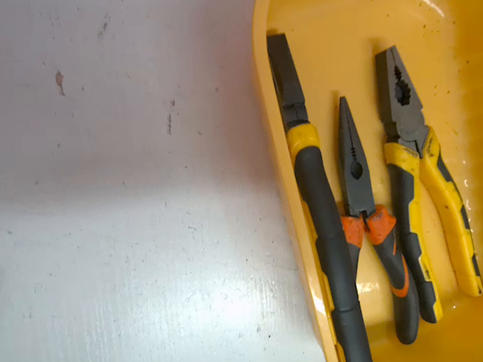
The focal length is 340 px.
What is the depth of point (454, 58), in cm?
22.9
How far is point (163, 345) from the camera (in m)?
0.213
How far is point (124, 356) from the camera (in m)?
0.208
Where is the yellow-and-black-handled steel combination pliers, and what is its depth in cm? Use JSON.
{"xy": [414, 160], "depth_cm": 21.6}
